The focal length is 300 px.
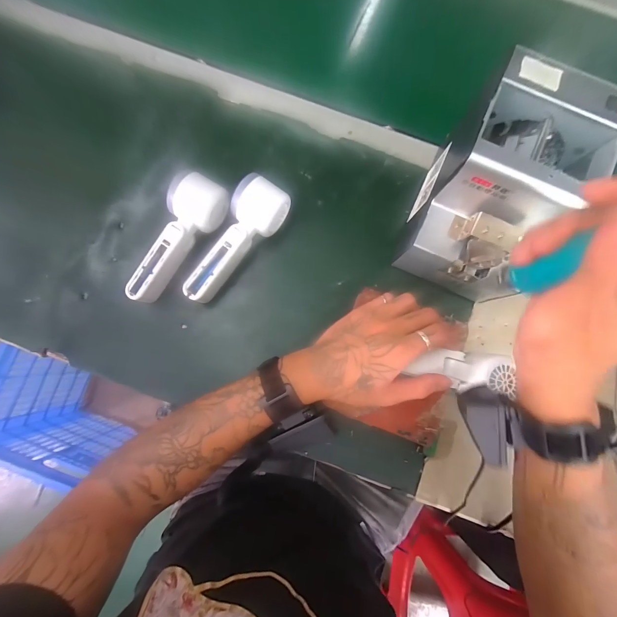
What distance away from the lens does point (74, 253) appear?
0.371 metres

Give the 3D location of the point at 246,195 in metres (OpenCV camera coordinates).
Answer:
(-0.071, -0.129, 0.340)

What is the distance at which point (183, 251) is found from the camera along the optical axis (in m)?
0.363

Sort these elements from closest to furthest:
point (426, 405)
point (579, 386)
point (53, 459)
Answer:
1. point (579, 386)
2. point (426, 405)
3. point (53, 459)

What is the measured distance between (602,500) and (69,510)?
16.58 inches

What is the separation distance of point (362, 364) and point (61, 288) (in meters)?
0.372

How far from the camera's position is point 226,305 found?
1.253ft

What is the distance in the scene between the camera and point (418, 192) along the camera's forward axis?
39.9cm

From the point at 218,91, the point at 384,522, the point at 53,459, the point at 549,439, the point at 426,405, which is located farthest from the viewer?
the point at 53,459

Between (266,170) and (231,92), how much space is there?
12.2 centimetres

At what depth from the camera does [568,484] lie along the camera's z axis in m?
0.221

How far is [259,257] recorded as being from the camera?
0.383 meters

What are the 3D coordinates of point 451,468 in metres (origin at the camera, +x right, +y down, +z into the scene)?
(0.170, 0.191, 0.356)

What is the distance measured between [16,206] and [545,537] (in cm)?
80.4

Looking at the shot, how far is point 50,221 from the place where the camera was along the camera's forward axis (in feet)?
1.793

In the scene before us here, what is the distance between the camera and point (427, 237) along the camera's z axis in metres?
0.329

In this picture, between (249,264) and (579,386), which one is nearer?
(579,386)

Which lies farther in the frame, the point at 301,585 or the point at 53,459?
the point at 53,459

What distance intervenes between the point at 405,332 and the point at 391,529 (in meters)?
0.373

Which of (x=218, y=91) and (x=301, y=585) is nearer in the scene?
(x=301, y=585)

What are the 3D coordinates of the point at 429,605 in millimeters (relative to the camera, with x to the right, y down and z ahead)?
(395, 970, 952)

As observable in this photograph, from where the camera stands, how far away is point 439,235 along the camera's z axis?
324 mm

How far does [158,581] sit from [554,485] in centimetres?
31.6
